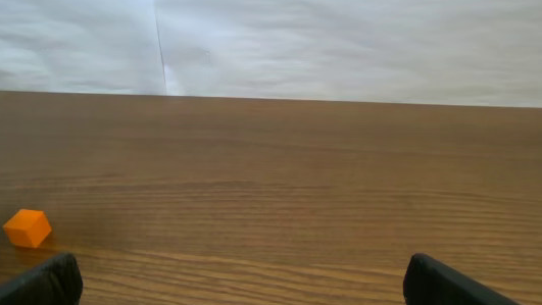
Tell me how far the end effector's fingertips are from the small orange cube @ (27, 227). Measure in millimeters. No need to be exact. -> Approximately 307 mm.
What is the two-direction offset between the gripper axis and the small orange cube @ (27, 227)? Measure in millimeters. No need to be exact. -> 213 mm to the left; 130 mm down.
